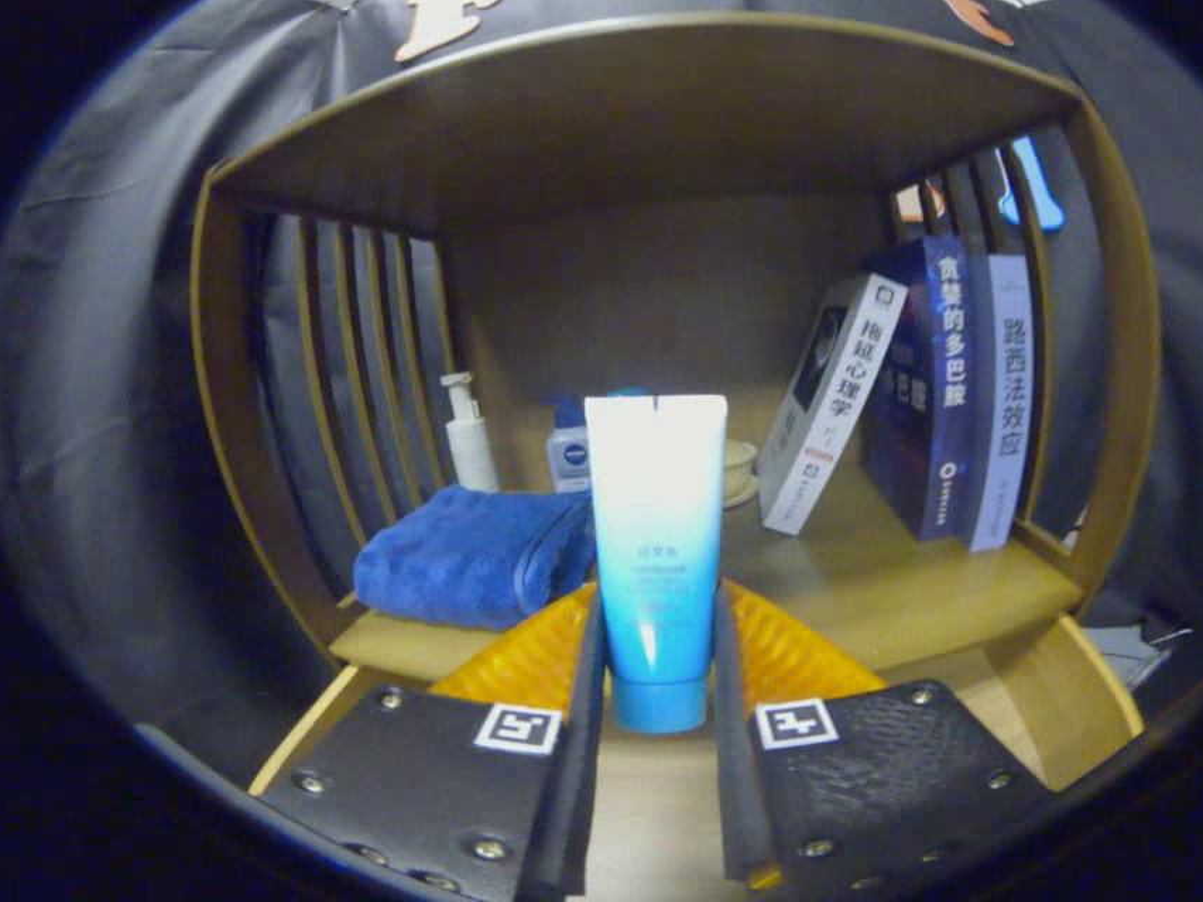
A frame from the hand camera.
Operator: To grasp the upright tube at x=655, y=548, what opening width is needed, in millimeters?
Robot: roughly 33 millimeters
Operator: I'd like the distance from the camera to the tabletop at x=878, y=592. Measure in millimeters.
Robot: roughly 270 millimeters
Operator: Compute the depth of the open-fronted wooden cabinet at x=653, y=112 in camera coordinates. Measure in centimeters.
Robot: roughly 23.5 centimeters
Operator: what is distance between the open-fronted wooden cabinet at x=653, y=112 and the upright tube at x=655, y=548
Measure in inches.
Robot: roughly 11.3 inches
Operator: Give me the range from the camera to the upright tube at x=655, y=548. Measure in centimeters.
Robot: roughly 11.5 centimeters
